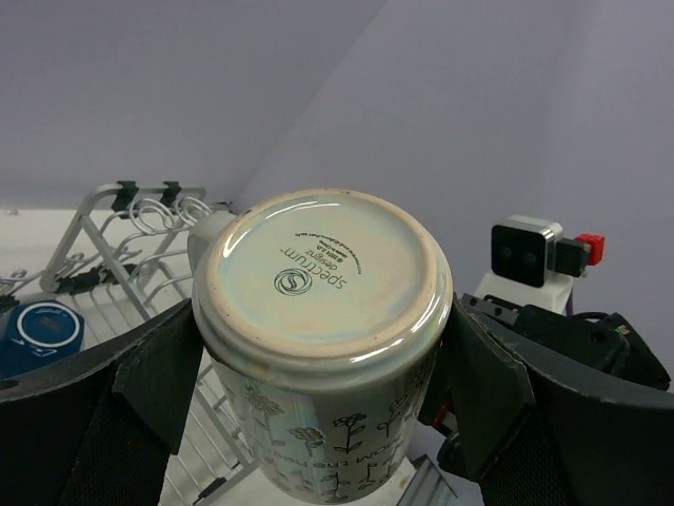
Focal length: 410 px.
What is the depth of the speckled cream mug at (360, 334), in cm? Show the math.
True span ≈ 7.2 cm
Edge pixels: (219, 376), (449, 309)
Span in the image = √((449 - 219)² + (376 - 309)²) = 240 px
Depth = focal length × true span / span in the image = 410 × 7.2 / 240 = 12.3 cm
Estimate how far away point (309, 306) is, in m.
0.116
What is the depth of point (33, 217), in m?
0.610
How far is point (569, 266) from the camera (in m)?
0.268
